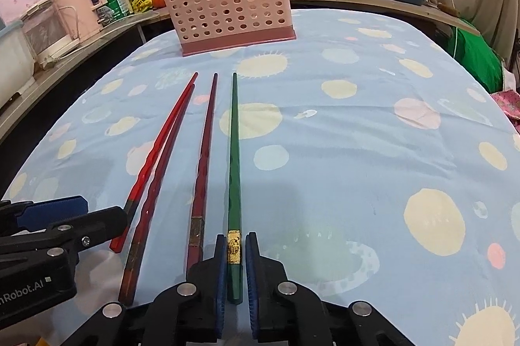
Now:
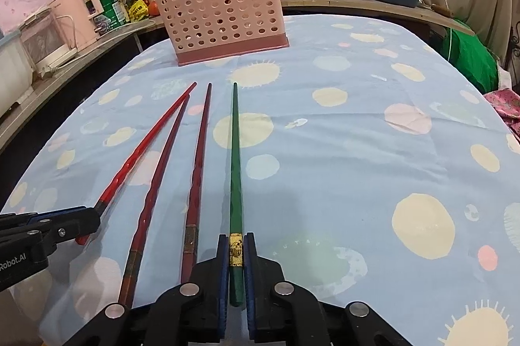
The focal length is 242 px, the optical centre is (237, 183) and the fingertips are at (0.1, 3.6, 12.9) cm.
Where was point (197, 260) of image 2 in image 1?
[202, 253]
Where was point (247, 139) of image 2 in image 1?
[255, 129]
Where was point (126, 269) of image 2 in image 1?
[127, 262]
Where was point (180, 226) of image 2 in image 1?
[185, 217]
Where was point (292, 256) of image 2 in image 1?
[302, 250]
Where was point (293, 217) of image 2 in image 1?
[303, 209]
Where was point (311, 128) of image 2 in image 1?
[320, 119]
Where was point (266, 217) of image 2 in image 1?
[275, 209]
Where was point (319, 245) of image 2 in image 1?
[331, 239]
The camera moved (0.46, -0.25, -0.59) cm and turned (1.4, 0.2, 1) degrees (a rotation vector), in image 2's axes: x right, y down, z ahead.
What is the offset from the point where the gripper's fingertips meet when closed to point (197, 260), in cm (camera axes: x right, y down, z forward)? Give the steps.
In image 1: (202, 253)
Lens distortion: small
With the camera's turn undone = (202, 253) rotated by (-1.4, -0.2, -1) degrees = (202, 260)
Shift in x = 202 - 197 = 5 px, too small to triangulate
Depth ≈ 13.6 cm
Right of the camera ≈ -2.4 cm
Down from the camera ≈ 4.6 cm
From the fingertips = (right, down, depth) - fingertips = (-2.4, 4.6, 13.6) - (0.1, 3.6, 12.9) = (-2.5, 1.0, 0.7) cm
Between the fingers? maybe
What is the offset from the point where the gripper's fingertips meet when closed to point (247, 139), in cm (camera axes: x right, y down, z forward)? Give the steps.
In image 1: (255, 129)
Lens distortion: small
With the camera's turn undone = (255, 129) rotated by (-1.4, -0.2, -1) degrees = (253, 135)
Shift in x = 253 - 247 = 6 px, too small to triangulate
Depth ≈ 19.7 cm
Right of the camera = (x - centre x) * depth / focal length = (247 - 237) * 19.7 / 242 = 0.8 cm
Down from the camera = (y - centre y) * depth / focal length = (139 - 183) * 19.7 / 242 = -3.6 cm
From the fingertips = (right, down, depth) - fingertips = (0.8, -3.6, 19.7) - (0.1, 3.6, 12.9) = (0.7, -7.2, 6.8) cm
Between the fingers? no
